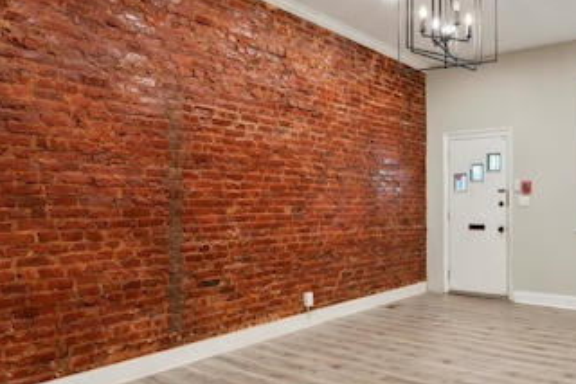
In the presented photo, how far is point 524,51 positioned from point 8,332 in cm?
591

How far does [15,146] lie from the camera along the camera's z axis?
130 inches

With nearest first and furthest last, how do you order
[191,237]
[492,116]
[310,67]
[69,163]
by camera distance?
[69,163], [191,237], [310,67], [492,116]

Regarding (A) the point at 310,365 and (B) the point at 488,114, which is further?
(B) the point at 488,114

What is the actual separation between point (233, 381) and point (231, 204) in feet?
4.86

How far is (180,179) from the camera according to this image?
4120 millimetres

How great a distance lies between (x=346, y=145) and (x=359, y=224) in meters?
0.93

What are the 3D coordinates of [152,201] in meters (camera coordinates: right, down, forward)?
(-0.96, 0.07, 3.93)

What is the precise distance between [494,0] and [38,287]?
4.37 m

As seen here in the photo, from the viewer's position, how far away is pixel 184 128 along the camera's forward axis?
13.6 feet

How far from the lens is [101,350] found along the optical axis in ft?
12.0

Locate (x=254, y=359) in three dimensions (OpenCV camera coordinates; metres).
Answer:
(-0.24, 1.36, 4.14)

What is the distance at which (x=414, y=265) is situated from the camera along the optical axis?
261 inches

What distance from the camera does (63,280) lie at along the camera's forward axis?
347 cm

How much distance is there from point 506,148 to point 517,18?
1.71 m

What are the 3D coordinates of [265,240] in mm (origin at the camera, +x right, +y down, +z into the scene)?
(-174, 452, 4746)

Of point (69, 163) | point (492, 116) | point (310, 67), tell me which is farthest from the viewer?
point (492, 116)

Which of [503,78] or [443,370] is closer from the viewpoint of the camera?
[443,370]

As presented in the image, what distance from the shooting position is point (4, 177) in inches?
128

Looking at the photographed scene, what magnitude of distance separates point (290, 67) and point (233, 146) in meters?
1.11

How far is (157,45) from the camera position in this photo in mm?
4007

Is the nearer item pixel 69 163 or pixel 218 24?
pixel 69 163

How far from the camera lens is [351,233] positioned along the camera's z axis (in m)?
5.68
